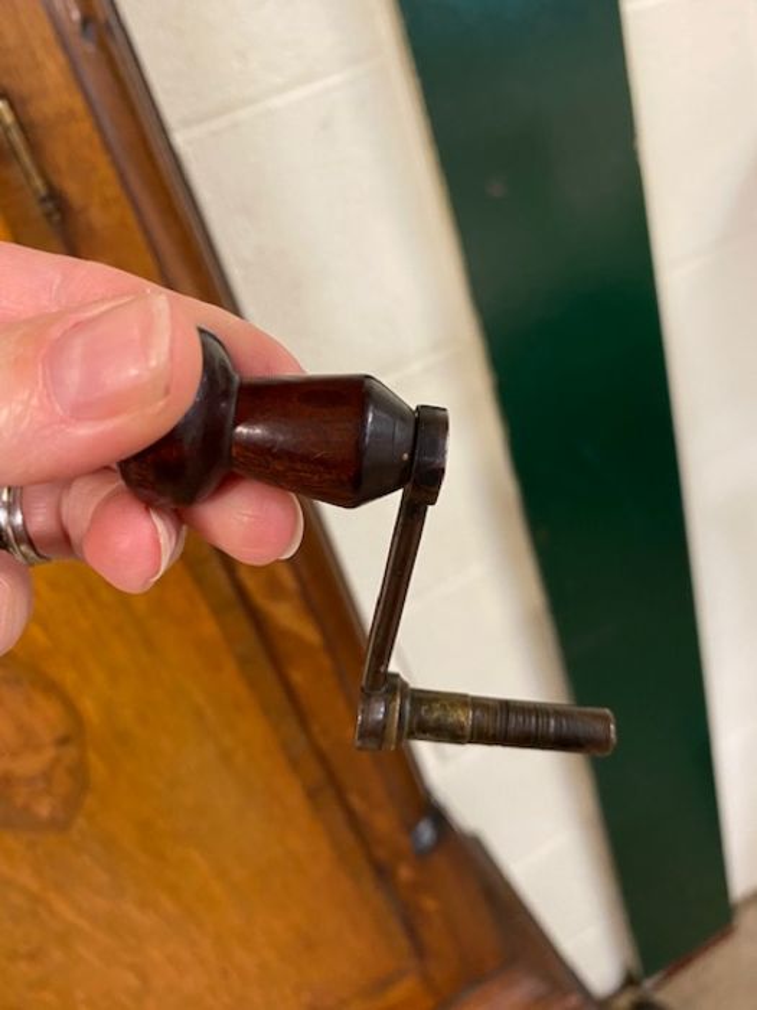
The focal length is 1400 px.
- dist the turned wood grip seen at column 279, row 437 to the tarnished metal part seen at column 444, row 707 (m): 0.05
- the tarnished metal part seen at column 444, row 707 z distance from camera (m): 0.19
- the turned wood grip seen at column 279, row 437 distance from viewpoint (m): 0.17
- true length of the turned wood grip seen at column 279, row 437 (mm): 36
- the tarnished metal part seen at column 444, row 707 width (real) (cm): 3
